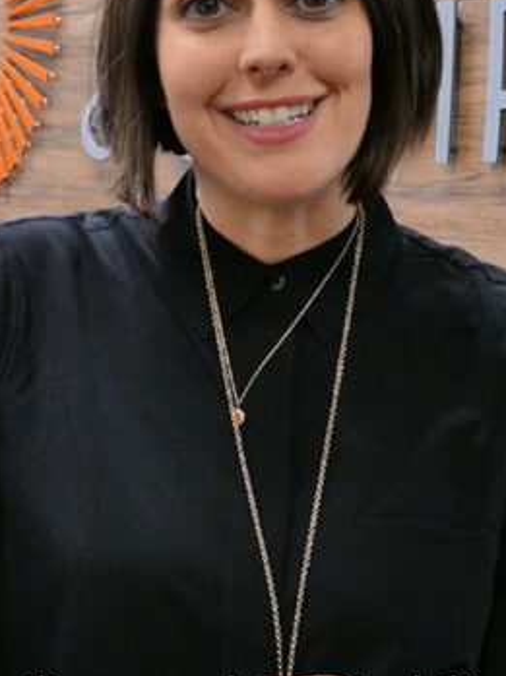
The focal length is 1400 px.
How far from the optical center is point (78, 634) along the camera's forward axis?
1.24 metres

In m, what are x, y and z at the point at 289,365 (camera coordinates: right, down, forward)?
(0.03, 0.02, 1.30)

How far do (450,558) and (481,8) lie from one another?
1.31 metres

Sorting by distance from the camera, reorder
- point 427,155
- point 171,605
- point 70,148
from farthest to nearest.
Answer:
point 70,148
point 427,155
point 171,605

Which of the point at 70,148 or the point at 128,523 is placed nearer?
the point at 128,523

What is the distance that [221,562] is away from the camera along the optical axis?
4.02ft

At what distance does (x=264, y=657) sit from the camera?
1230 millimetres

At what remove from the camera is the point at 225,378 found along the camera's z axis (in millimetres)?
1294

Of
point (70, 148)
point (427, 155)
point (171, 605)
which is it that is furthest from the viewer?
point (70, 148)

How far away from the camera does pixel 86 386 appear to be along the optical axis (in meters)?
1.29

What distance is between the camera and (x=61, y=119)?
3285mm

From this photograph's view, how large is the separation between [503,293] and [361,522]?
0.26m

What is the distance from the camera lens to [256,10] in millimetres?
1219

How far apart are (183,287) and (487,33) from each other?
1.17 m

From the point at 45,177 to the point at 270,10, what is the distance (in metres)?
2.19

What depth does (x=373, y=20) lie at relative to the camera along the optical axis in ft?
4.20

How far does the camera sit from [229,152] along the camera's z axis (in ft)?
4.15

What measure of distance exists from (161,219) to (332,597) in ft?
1.33

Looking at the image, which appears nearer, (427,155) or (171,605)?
(171,605)

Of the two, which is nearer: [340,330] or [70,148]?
[340,330]

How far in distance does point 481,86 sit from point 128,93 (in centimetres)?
111

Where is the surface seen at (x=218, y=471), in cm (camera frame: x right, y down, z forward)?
(-3, 12, 125)

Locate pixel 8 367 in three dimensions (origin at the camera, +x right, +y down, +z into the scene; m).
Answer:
(-0.23, 0.03, 1.29)
